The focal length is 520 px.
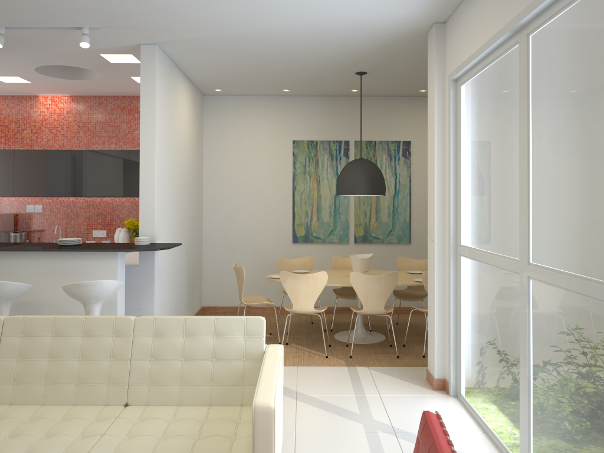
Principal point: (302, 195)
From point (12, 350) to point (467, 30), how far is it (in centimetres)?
376

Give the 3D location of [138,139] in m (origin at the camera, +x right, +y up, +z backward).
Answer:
(-2.41, 0.83, -7.68)

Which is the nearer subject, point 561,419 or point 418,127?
point 561,419

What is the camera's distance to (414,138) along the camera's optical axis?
25.2 feet

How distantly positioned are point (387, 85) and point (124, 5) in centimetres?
380

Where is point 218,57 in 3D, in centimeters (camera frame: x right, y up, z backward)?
(-91, 151, -569)

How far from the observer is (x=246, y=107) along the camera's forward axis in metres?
7.68

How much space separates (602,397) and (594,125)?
1192mm

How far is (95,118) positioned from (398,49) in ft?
15.2

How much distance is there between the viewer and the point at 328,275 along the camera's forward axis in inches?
254

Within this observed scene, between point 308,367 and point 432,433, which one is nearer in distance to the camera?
point 432,433

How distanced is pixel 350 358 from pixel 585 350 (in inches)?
130

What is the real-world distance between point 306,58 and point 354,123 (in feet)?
6.98

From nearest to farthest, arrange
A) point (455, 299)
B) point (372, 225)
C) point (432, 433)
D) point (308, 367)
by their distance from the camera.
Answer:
1. point (432, 433)
2. point (455, 299)
3. point (308, 367)
4. point (372, 225)

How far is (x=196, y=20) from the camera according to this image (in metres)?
4.53

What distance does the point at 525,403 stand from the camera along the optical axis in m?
3.03

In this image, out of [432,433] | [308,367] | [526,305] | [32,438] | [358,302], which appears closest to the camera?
[432,433]

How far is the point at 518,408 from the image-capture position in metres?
3.15

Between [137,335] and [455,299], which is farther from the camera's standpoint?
[455,299]

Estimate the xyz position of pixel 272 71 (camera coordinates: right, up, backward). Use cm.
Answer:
(-35, 150, -627)

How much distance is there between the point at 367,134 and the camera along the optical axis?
7.67 m

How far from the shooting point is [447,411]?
4048 mm

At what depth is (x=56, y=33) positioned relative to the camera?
489cm
